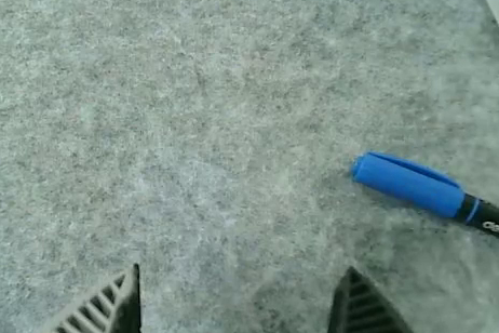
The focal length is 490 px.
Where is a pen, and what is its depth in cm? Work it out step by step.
Position in the image: (401, 178)
Edge pixels: (440, 216), (454, 180)
Size in the image = √((454 − 440)² + (216 − 180)²) = 39 px
Actual size ≈ 1.4 cm
Distance from the camera = focal length × actual size / size in the image = 490 × 1.4 / 39 = 17.6 cm
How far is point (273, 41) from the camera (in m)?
0.210
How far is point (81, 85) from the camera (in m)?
0.212
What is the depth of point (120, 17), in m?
0.223
